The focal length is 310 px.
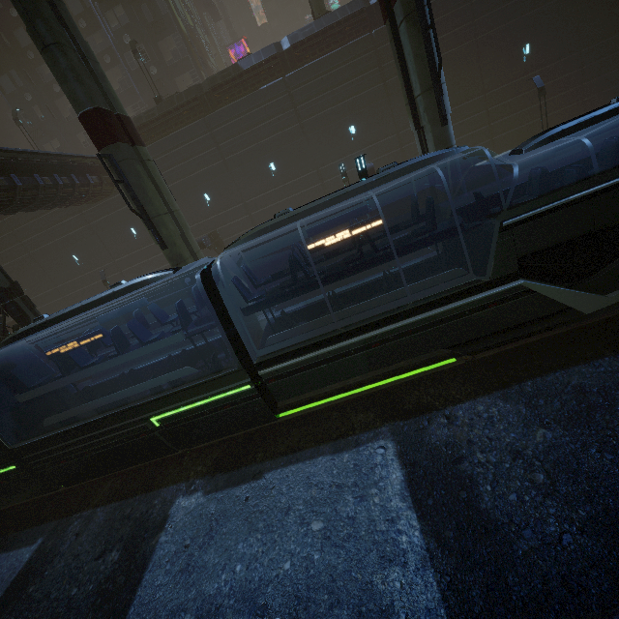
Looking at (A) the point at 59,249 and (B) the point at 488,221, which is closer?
(B) the point at 488,221

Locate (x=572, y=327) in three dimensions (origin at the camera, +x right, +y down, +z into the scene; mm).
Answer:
(7590, 517, 8945)

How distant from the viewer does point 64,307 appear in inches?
1065

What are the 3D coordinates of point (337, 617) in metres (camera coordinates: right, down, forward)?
(0.49, 5.44, 5.47)

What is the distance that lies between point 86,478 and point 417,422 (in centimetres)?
1084

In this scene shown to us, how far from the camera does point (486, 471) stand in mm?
6621

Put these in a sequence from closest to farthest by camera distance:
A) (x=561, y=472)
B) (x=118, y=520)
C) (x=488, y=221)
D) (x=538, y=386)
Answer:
(x=561, y=472) → (x=538, y=386) → (x=488, y=221) → (x=118, y=520)

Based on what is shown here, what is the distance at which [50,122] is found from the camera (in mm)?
30000

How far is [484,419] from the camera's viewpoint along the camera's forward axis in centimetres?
772

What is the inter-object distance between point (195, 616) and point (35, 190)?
19.9 metres

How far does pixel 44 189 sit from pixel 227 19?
178 ft

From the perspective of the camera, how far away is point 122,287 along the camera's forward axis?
854 cm

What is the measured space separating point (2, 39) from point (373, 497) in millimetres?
45616

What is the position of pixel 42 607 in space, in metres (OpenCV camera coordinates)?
(-6.88, 7.67, 7.96)

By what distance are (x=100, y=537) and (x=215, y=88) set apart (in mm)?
24808

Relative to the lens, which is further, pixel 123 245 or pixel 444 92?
pixel 123 245

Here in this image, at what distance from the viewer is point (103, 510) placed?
10273mm

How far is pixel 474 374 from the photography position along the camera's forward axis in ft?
29.9

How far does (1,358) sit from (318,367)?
10.3 m

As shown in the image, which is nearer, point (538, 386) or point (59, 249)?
point (538, 386)

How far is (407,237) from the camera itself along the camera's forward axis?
8.62m

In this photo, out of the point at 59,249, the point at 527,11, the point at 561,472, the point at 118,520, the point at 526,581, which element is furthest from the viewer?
the point at 59,249

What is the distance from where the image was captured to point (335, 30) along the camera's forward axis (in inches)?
774
